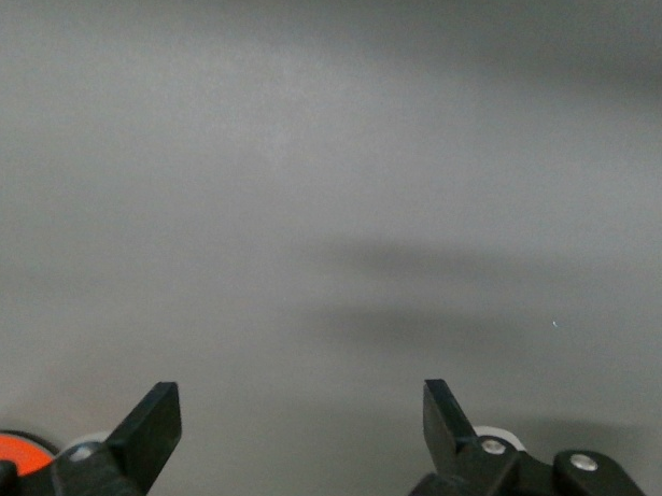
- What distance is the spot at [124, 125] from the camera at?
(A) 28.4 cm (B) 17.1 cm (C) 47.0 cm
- C
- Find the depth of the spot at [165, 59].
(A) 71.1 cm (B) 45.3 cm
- B
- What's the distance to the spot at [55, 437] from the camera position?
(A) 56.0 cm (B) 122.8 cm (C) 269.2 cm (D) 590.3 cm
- A
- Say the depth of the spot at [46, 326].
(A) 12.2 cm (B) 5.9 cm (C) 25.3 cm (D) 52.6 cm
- D
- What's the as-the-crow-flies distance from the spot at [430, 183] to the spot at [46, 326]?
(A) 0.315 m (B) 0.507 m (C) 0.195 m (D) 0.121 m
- B
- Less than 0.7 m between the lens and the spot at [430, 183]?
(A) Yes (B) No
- A
